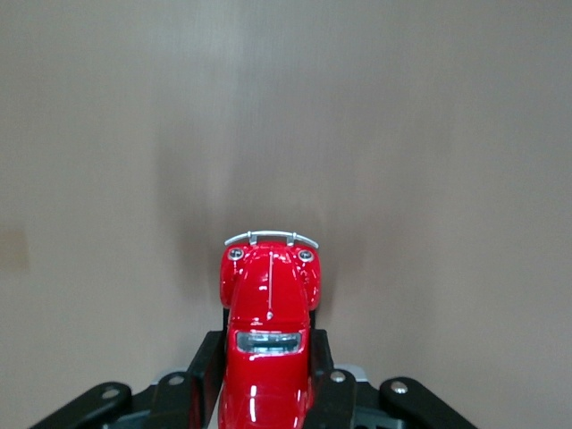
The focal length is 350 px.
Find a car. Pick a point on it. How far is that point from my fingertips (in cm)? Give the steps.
Where the fingertips would meet: pixel (267, 349), depth: about 16.4 cm
Car: pixel (271, 285), depth: about 13.4 cm
Ahead = object depth - fingertip depth = 13.4 - 16.4 = -3.0 cm
Right of the fingertips: about 0.4 cm
Down from the fingertips: about -3.6 cm
Distance = sqrt(ahead^2 + right^2 + down^2) = sqrt((-3.0)^2 + 0.4^2 + (-3.6)^2) = 4.7 cm
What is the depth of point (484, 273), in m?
0.172
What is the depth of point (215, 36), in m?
0.155
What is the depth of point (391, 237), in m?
0.168
